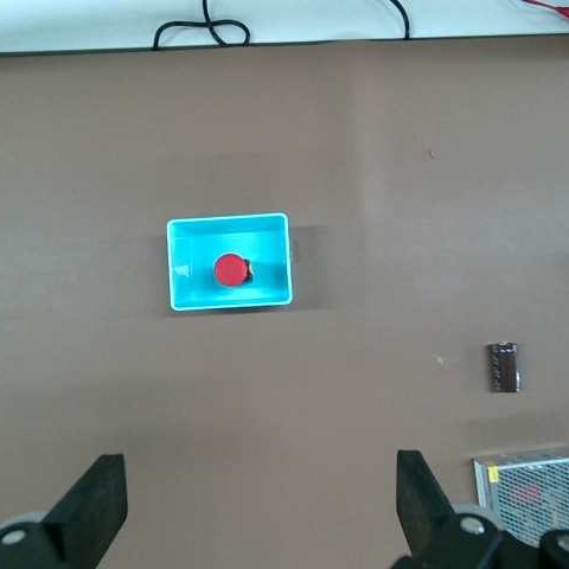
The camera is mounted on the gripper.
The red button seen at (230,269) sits 39 centimetres from the gripper's fingertips.
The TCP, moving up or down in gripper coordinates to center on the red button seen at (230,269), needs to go 5 centimetres up.
